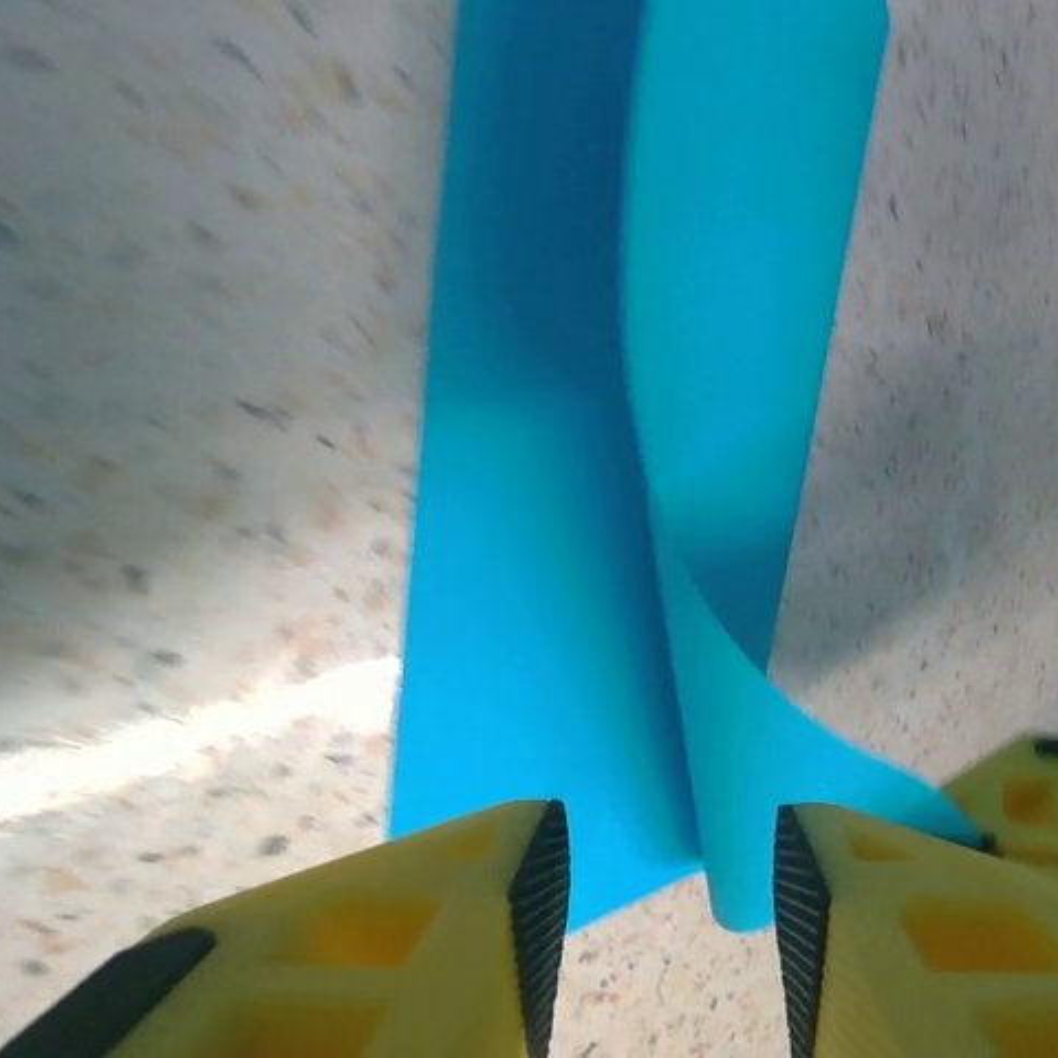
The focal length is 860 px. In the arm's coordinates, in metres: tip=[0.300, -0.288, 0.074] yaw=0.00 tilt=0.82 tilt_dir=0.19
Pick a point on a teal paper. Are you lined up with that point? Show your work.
Teal paper: at (646, 225)
Where the gripper would land, going straight down: (383, 652)
Error right in the picture ≈ 0.056 m
Error up in the picture ≈ 0.064 m
Picture right, in the arm's axes = (cos(yaw), sin(yaw)) = (cos(0.00), sin(0.00)) = (1.000, 0.000)
Picture up, in the arm's axes = (-sin(yaw), cos(yaw)) = (0.000, 1.000)
Move = error right · picture right + error up · picture up = 0.056 · (1.000, 0.000) + 0.064 · (0.000, 1.000) = (0.056, 0.064) m
Goal = tip + move = (0.300, -0.288) + (0.056, 0.064) = (0.356, -0.224) m
Length of the move = √(0.056² + 0.064²) = 0.085 m
Lined up (within 0.02 m)? 0.085 ≥ 0.02, so no
